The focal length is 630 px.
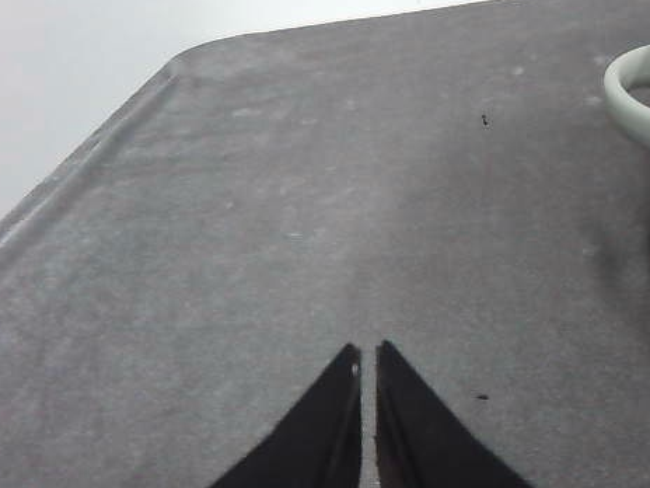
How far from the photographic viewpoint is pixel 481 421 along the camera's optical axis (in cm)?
25.7

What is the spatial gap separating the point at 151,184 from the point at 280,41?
320mm

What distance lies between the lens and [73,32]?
2.294ft

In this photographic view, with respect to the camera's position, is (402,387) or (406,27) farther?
(406,27)

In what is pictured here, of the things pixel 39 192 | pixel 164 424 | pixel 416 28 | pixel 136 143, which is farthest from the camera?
pixel 416 28

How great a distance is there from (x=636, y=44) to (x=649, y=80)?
13.65 inches

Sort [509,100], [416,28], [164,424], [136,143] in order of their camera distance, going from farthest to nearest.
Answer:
[416,28] > [136,143] > [509,100] > [164,424]

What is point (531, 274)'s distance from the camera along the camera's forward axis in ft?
1.044

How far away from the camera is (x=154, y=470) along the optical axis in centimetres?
27.8

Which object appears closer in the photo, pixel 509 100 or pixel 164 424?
pixel 164 424

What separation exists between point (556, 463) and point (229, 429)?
0.448ft

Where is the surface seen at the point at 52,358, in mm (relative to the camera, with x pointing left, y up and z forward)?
(143, -60, 353)

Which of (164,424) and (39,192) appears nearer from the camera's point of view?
(164,424)

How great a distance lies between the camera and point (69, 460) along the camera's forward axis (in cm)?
29.4

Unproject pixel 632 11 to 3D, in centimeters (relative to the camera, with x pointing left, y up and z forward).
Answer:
(-28.7, 21.6, 56.8)

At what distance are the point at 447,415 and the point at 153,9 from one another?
75.4 cm

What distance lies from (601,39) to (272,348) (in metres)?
0.410

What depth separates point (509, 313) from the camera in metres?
0.301

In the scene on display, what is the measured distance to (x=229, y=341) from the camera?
33.2 centimetres

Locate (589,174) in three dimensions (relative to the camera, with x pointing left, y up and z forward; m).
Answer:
(-0.160, 0.042, 0.376)

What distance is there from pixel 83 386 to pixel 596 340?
0.246 m

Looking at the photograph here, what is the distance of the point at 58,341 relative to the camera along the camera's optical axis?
1.192 ft

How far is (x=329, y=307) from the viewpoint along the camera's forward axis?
1.096 ft
